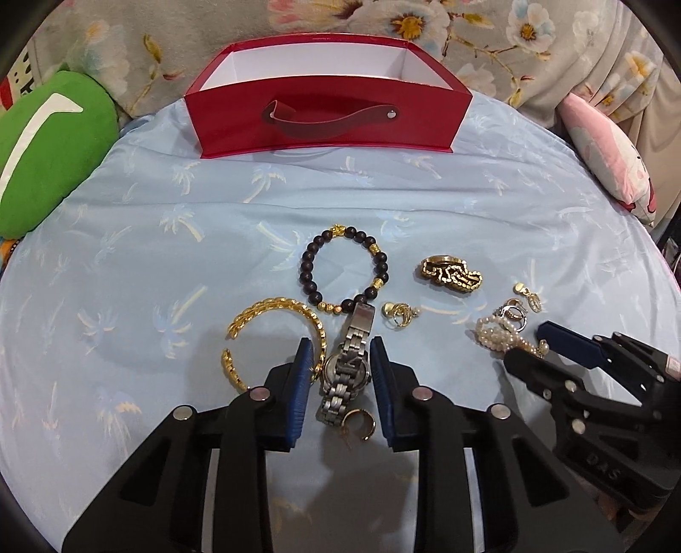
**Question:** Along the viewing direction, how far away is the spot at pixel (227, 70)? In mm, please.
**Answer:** 304 mm.

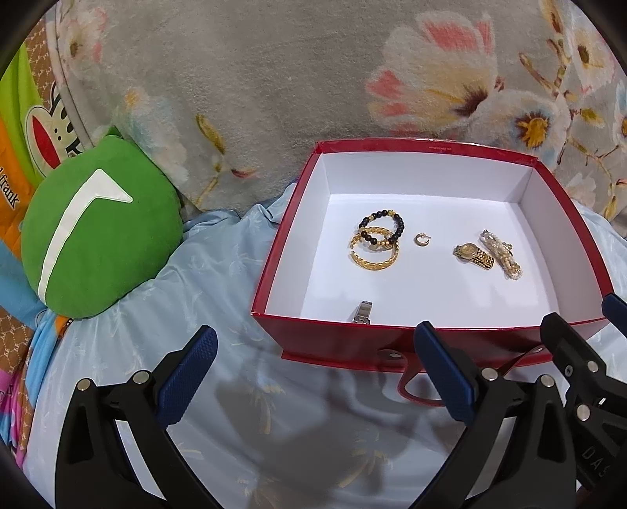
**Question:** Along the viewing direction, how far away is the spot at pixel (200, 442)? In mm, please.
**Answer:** 149 mm.

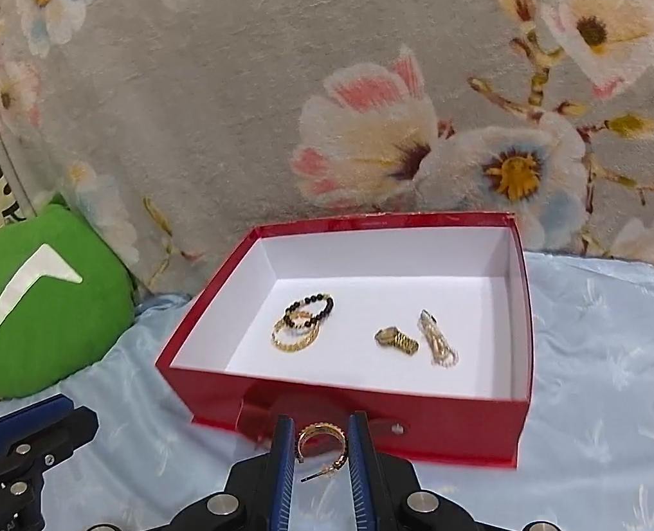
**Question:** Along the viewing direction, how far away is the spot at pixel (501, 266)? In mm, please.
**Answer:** 443 mm.

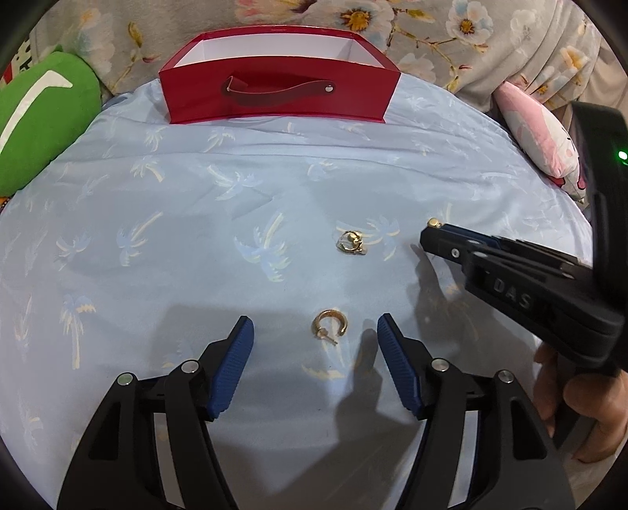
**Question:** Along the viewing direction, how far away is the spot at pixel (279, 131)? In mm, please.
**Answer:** 259 mm.

